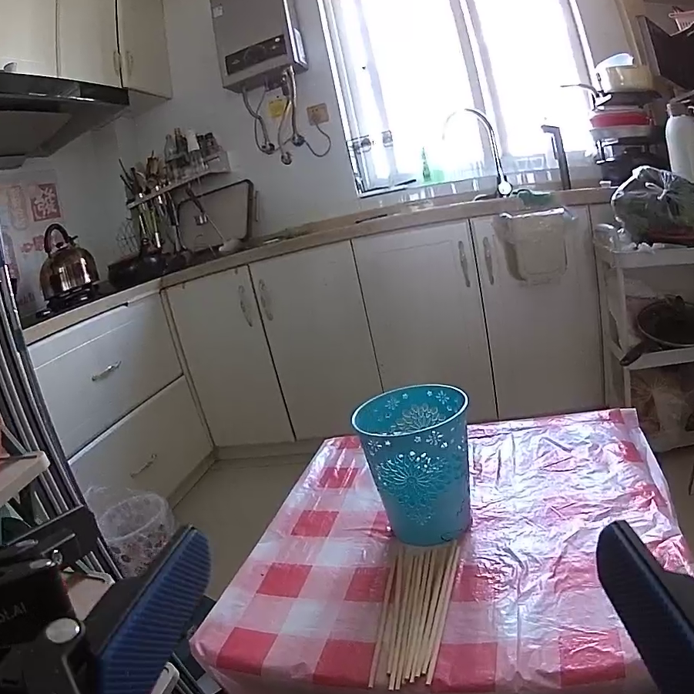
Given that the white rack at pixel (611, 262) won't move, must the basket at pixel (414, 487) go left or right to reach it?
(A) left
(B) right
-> B
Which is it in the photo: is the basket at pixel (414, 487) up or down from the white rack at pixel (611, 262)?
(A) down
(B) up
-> A
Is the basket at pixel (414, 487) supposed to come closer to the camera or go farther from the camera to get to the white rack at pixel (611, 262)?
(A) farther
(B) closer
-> A
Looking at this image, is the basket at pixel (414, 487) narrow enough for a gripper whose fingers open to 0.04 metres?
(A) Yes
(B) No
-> B
